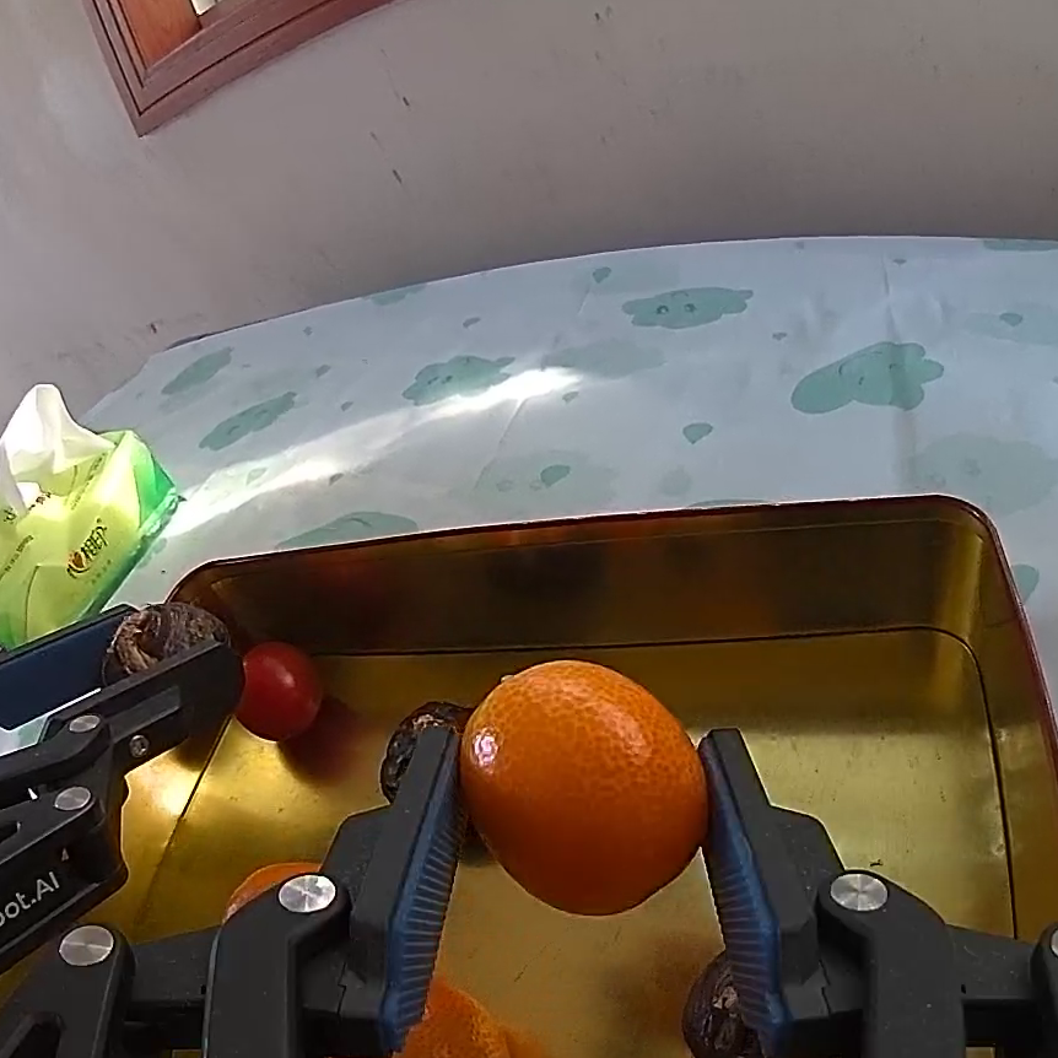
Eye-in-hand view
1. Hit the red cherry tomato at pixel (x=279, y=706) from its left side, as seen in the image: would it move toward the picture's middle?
Yes.
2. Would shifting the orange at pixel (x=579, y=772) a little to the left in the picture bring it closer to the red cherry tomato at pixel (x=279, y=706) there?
Yes.
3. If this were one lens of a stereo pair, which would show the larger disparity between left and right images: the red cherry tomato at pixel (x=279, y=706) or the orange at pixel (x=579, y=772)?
The orange.
